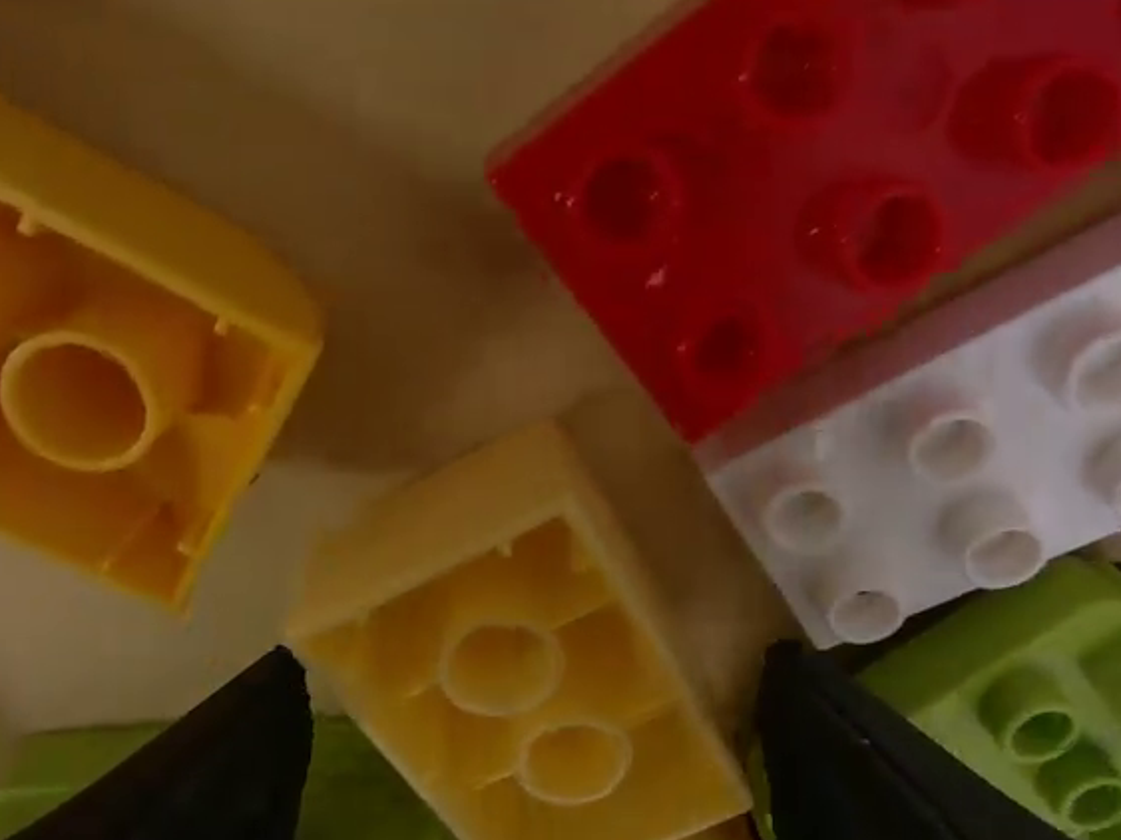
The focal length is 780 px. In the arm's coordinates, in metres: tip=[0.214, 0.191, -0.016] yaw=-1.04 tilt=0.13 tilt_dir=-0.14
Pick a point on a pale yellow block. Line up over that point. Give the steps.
Pale yellow block: pixel (564, 709)
Spot straight below the gripper: (536, 689)
Error right in the image ≈ 0.003 m
Error up in the image ≈ 0.003 m
Image right, in the arm's axes = (cos(yaw), sin(yaw)) = (cos(-1.04), sin(-1.04)) = (0.506, -0.862)
Image up, in the arm's axes = (-sin(yaw), cos(yaw)) = (0.862, 0.506)
Move = error right × image right + error up × image up = 0.003 × (0.506, -0.862) + 0.003 × (0.862, 0.506) = (0.004, -0.001) m
New position = tip + move = (0.214, 0.191) + (0.004, -0.001) = (0.218, 0.190) m
Length of the move = √(0.004² + (-0.001)²) = 0.004 m
Lined up before the move (within 0.02 m)? 0.004 < 0.02, so yes
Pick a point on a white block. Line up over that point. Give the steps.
White block: pixel (954, 442)
Spot straight below the gripper: (536, 689)
Error right in the image ≈ 0.047 m
Error up in the image ≈ 0.032 m
Image right, in the arm's axes = (cos(yaw), sin(yaw)) = (cos(-1.04), sin(-1.04)) = (0.506, -0.862)
Image up, in the arm's axes = (-sin(yaw), cos(yaw)) = (0.862, 0.506)
Move = error right × image right + error up × image up = 0.047 × (0.506, -0.862) + 0.032 × (0.862, 0.506) = (0.051, -0.024) m
New position = tip + move = (0.214, 0.191) + (0.051, -0.024) = (0.265, 0.167) m
Length of the move = √(0.051² + (-0.024)²) = 0.056 m
Lined up before the move (within 0.02 m)? 0.056 ≥ 0.02, so no
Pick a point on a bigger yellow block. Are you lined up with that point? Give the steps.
Bigger yellow block: pixel (80, 353)
Spot straight below the gripper: (536, 689)
Error right in the image ≈ -0.043 m
Error up in the image ≈ 0.045 m
Image right, in the arm's axes = (cos(yaw), sin(yaw)) = (cos(-1.04), sin(-1.04)) = (0.506, -0.862)
Image up, in the arm's axes = (-sin(yaw), cos(yaw)) = (0.862, 0.506)
Move = error right × image right + error up × image up = -0.043 × (0.506, -0.862) + 0.045 × (0.862, 0.506) = (0.017, 0.060) m
New position = tip + move = (0.214, 0.191) + (0.017, 0.060) = (0.231, 0.251) m
Length of the move = √(0.017² + 0.060²) = 0.062 m
Lined up (within 0.02 m)? 0.062 ≥ 0.02, so no
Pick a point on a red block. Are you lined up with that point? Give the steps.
Red block: pixel (755, 184)
Spot straight below the gripper: (536, 689)
Error right in the image ≈ 0.020 m
Error up in the image ≈ 0.060 m
Image right, in the arm's axes = (cos(yaw), sin(yaw)) = (cos(-1.04), sin(-1.04)) = (0.506, -0.862)
Image up, in the arm's axes = (-sin(yaw), cos(yaw)) = (0.862, 0.506)
Move = error right × image right + error up × image up = 0.020 × (0.506, -0.862) + 0.060 × (0.862, 0.506) = (0.062, 0.013) m
New position = tip + move = (0.214, 0.191) + (0.062, 0.013) = (0.276, 0.204) m
Length of the move = √(0.062² + 0.013²) = 0.063 m
Lined up (within 0.02 m)? 0.063 ≥ 0.02, so no
